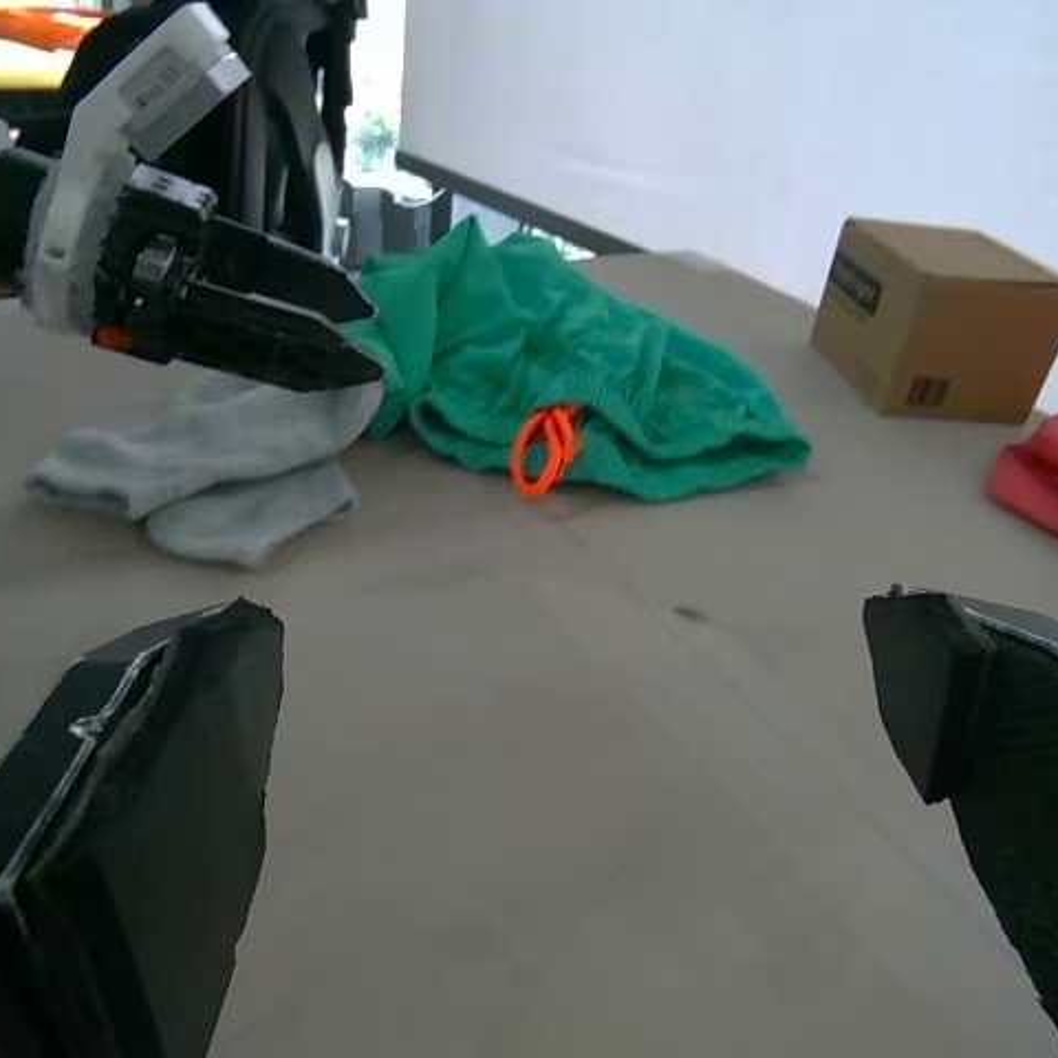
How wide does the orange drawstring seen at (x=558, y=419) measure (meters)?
0.033

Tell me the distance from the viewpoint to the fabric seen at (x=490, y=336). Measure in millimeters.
482

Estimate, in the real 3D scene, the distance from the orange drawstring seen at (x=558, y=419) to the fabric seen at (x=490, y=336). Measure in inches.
3.4

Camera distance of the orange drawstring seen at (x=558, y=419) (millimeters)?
424

